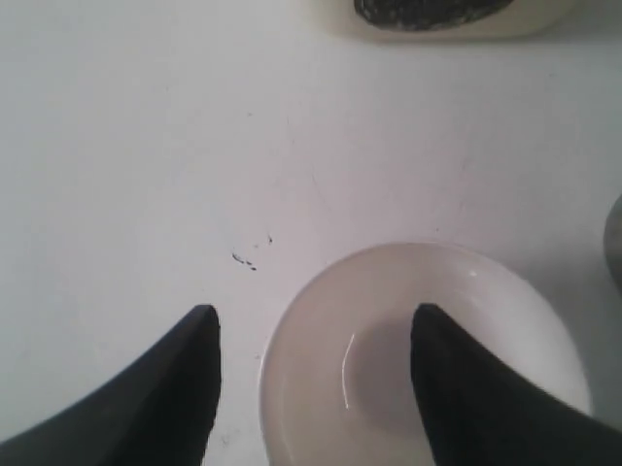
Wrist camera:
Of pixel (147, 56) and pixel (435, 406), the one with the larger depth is pixel (147, 56).
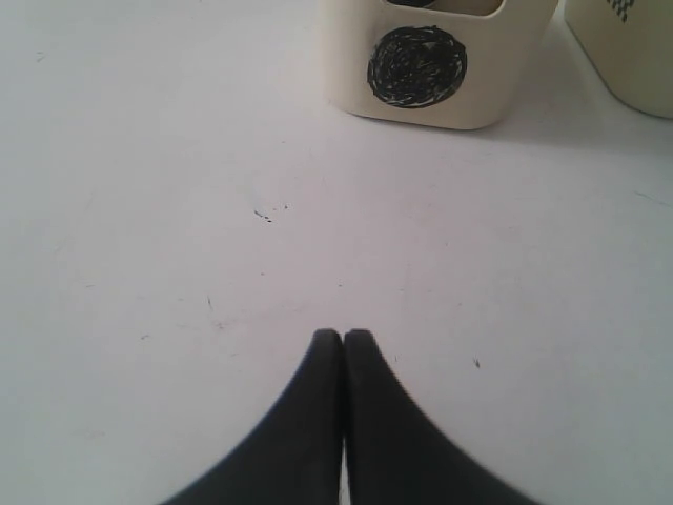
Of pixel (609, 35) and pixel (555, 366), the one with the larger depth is pixel (609, 35).
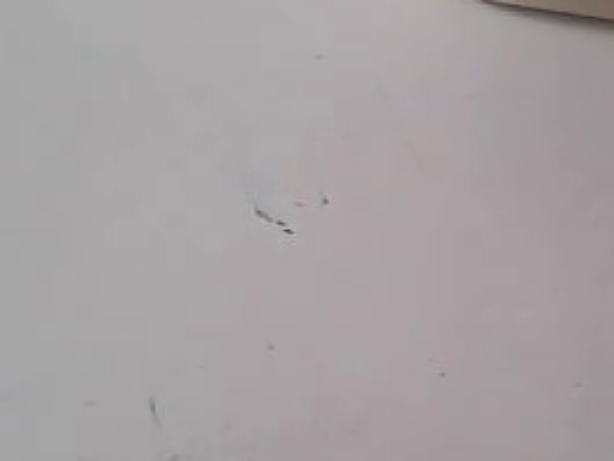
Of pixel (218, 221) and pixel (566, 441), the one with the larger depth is pixel (218, 221).
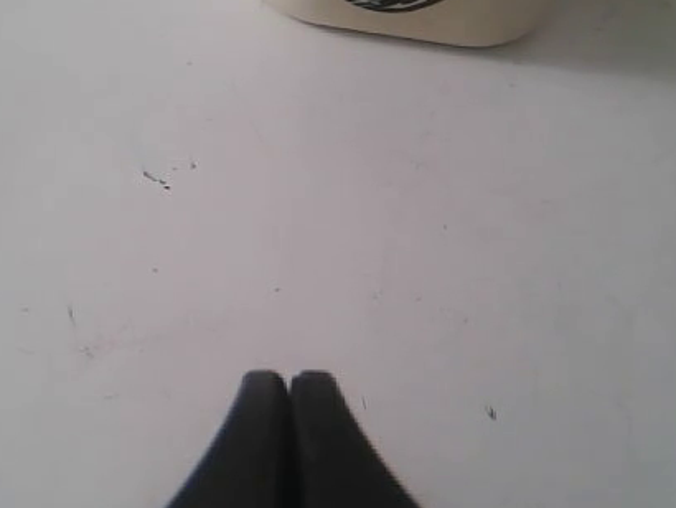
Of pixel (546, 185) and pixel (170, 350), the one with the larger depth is pixel (546, 185).
